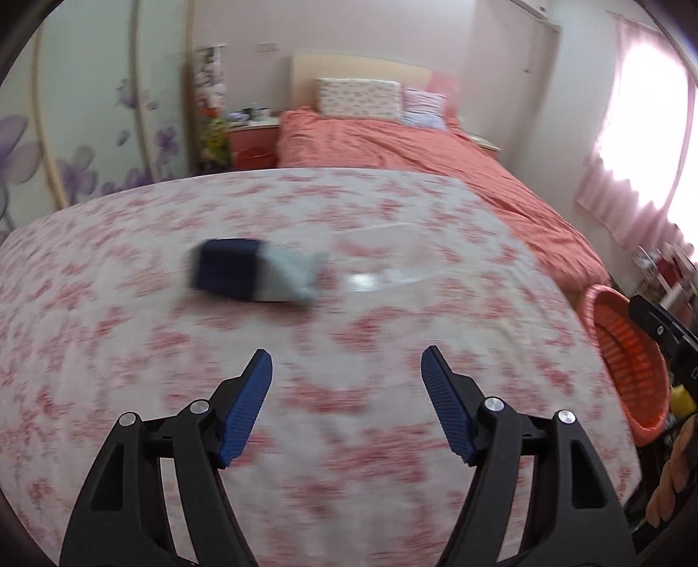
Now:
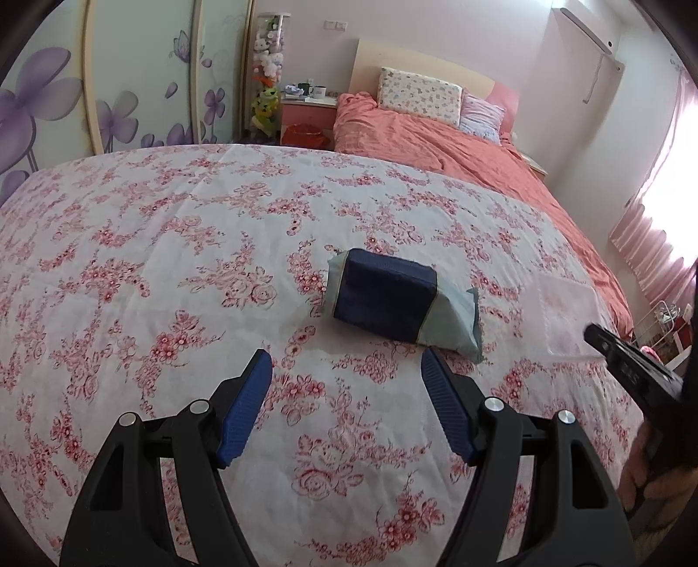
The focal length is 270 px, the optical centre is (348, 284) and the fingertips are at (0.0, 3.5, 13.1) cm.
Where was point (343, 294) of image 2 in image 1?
[202, 271]
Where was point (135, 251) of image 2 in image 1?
[88, 274]
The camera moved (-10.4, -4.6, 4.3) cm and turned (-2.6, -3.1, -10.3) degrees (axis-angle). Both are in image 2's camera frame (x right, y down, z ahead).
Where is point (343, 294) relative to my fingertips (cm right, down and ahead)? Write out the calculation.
In image 1: (202, 271)
Lens distortion: too large to triangulate
Depth by eye ≈ 15.6 cm
Right of the camera = (x - centre x) × depth / focal length = (343 - 348) × 15.6 / 270 = -0.3 cm
Down from the camera = (y - centre y) × depth / focal length = (294 - 284) × 15.6 / 270 = 0.6 cm
Offset = (right, down, depth) - fingertips = (-0.3, 0.6, 15.6) - (0.0, 3.5, 13.1) = (-0.3, -2.9, 2.5) cm
Between the fingers? no
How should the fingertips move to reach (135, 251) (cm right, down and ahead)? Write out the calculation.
In image 1: (88, 274)
Lens distortion: too large to triangulate
Depth by eye ≈ 17.6 cm
Right of the camera ≈ -18.2 cm
Down from the camera ≈ -2.8 cm
Offset = (right, down, depth) - fingertips = (-18.2, -2.8, 17.6) - (0.0, 3.5, 13.1) = (-18.2, -6.3, 4.5) cm
Between the fingers? no
